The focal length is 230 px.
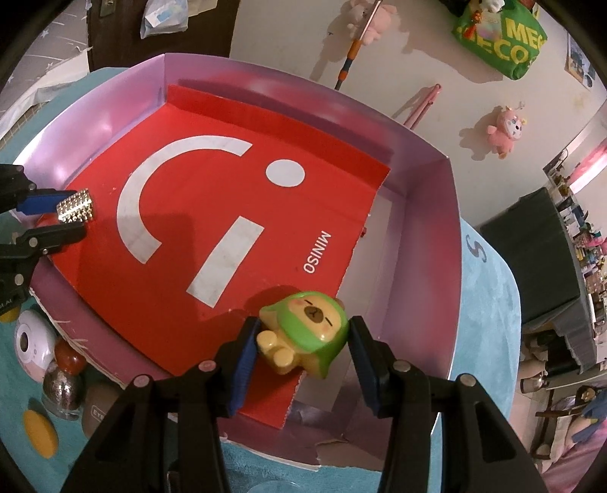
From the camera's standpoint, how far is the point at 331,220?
172mm

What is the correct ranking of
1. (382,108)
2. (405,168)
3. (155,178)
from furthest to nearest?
(382,108) → (405,168) → (155,178)

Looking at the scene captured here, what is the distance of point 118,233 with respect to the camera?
0.125m

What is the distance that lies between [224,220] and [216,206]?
1.4cm

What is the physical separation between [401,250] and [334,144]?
105mm

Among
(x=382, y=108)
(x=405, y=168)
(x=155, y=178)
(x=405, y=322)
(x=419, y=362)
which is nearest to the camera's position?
(x=419, y=362)

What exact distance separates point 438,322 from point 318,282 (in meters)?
0.079

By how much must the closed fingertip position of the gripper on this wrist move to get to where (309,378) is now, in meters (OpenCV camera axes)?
(0.002, 0.032, -0.002)

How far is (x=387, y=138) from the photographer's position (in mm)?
167

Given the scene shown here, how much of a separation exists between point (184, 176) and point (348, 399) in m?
0.200

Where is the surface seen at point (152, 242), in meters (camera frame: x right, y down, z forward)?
(-0.101, -0.014, 0.132)

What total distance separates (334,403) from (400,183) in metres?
0.192

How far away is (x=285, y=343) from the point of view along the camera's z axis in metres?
0.099

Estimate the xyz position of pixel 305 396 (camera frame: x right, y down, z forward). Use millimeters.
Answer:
(1, 78, 121)

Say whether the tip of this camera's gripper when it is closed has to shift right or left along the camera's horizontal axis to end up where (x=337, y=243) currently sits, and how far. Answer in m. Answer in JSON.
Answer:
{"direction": "right", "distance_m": 0.023}

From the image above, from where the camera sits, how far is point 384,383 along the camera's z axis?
68 mm

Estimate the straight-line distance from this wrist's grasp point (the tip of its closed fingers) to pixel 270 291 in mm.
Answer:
31

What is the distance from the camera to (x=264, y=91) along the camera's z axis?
16.5cm

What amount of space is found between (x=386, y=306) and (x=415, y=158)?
0.128 m

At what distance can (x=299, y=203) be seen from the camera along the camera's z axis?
0.565 feet

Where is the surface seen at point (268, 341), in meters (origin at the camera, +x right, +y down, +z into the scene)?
(-0.016, 0.035, 0.098)

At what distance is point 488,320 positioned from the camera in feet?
0.614

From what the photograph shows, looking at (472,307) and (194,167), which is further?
(472,307)

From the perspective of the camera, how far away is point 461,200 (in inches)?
42.24

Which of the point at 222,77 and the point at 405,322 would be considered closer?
the point at 405,322

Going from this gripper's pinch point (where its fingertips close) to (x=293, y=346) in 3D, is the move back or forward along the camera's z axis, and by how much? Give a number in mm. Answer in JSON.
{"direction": "back", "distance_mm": 32}

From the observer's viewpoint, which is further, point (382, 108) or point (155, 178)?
point (382, 108)
